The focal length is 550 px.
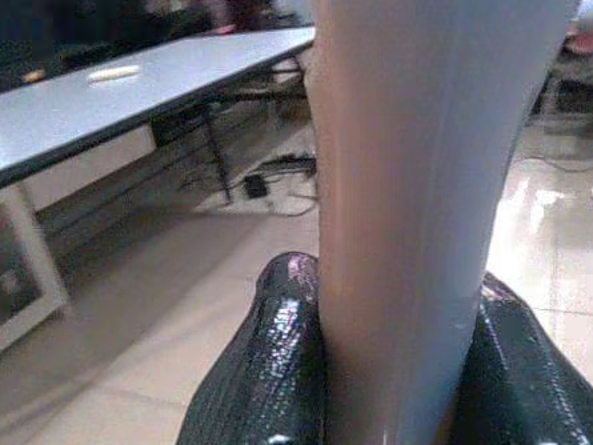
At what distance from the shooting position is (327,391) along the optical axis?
0.222ft

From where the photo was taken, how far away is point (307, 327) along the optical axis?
0.07m

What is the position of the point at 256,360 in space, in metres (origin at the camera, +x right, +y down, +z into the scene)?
(-0.004, 0.016, 0.062)

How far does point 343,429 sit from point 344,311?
1.9 centimetres

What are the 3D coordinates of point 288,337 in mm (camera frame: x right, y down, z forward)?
(-1, 14, 66)

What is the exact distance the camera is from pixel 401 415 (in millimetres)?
69

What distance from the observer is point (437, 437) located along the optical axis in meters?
0.08

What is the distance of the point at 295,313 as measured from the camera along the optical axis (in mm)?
70

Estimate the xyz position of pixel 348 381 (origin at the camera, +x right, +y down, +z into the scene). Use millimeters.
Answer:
(7, 20, 68)

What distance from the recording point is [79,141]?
84.1 centimetres

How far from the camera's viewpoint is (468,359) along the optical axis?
7.2 cm

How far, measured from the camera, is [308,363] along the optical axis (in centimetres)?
6.2

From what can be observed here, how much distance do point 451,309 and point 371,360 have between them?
0.01m

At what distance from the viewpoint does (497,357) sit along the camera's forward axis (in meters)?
0.07
